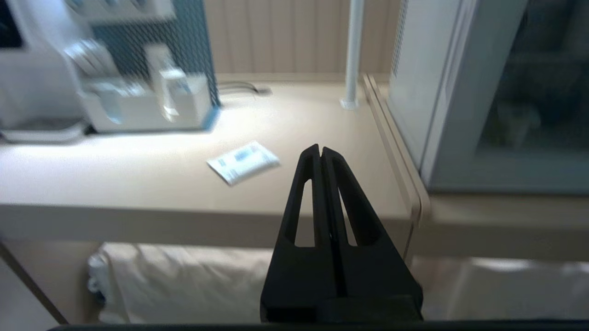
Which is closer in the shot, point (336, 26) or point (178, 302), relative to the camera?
point (178, 302)

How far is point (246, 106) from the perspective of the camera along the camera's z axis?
34.90 inches

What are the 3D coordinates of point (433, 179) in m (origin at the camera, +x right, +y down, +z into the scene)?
(0.239, 0.015, 0.514)

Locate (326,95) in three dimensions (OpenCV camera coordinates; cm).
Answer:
(10.3, -23.6, 94.7)

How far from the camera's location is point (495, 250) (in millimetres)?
505

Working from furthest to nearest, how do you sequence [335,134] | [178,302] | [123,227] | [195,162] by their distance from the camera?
[178,302] → [335,134] → [195,162] → [123,227]

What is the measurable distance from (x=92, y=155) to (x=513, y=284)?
1.023m

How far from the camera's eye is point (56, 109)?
2.565ft

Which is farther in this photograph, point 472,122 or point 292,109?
point 292,109

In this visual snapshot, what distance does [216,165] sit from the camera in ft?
2.009

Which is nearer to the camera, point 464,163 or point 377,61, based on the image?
point 464,163

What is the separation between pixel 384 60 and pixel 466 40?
2.152 ft

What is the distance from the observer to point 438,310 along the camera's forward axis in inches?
31.01

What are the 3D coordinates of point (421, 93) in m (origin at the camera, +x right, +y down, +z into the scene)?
(0.235, -0.142, 0.553)

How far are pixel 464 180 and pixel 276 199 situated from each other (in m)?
0.325

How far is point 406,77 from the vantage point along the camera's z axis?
25.58 inches

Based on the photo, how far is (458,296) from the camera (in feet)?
2.430

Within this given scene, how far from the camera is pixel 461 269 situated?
28.63 inches

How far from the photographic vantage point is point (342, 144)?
0.683 metres

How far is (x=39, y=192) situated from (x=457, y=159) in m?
0.749

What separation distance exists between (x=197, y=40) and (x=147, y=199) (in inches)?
17.72

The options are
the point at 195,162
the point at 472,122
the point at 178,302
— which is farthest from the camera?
the point at 178,302

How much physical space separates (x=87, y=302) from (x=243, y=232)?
2.087 feet
